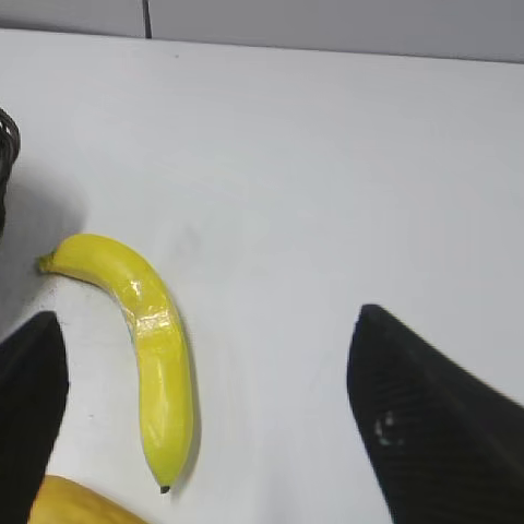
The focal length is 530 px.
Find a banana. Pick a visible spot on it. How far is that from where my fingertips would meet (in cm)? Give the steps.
Where the fingertips would meet: pixel (211, 354), depth ≈ 12.1 cm
Banana: pixel (151, 349), depth ≈ 31.5 cm
Forward = object depth − fingertip depth = 31.5 − 12.1 = 19.4 cm
Right of the fingertips ≈ -3.7 cm
Down from the fingertips ≈ 3.8 cm
Straight-line distance = √(forward² + right² + down²) = √(19.4² + (-3.7)² + 3.8²) = 20.1 cm
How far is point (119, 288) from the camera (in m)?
0.338
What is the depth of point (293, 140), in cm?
43.4
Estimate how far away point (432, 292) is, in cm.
37.4
